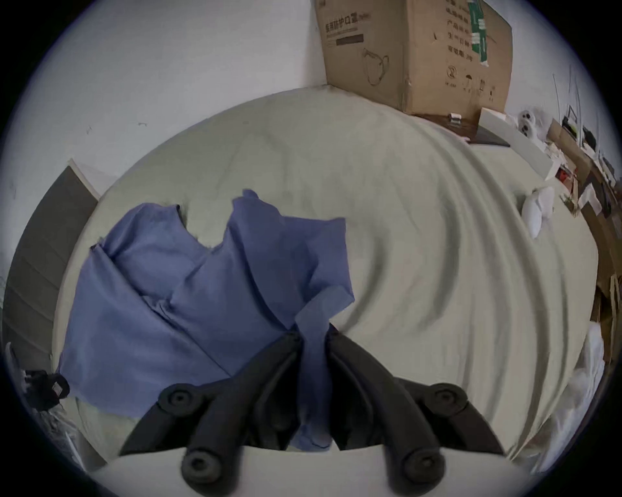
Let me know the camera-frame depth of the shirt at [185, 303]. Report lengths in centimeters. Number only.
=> 13.8
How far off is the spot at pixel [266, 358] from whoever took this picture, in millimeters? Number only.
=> 72
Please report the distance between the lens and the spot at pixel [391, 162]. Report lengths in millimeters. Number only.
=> 206
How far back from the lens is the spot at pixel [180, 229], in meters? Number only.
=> 0.191
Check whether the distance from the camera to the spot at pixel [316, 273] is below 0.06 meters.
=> No.
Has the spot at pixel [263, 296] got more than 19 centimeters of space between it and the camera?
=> No.
